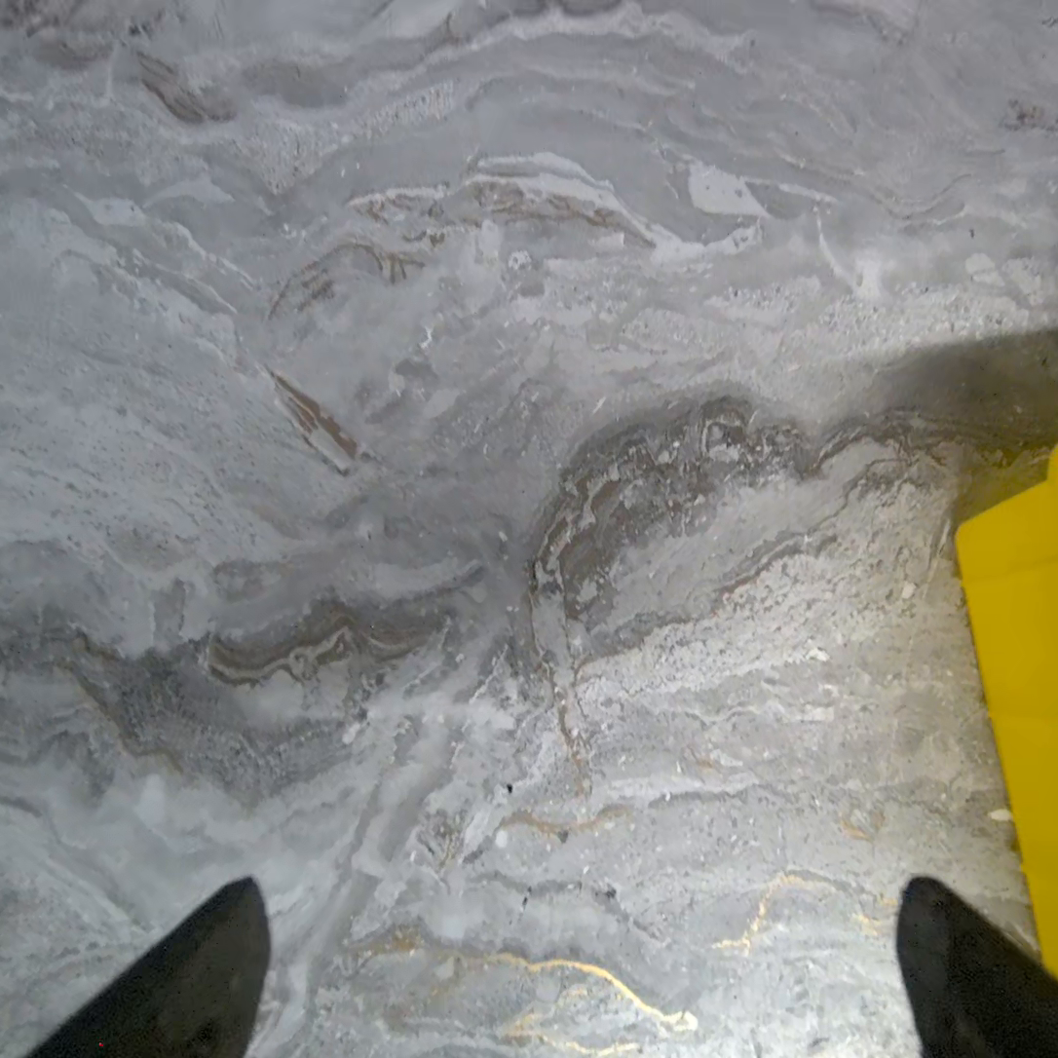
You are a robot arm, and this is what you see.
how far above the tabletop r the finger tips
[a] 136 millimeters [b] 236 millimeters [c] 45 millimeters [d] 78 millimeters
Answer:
a
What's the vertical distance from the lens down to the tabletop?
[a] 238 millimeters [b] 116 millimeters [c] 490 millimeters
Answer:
a
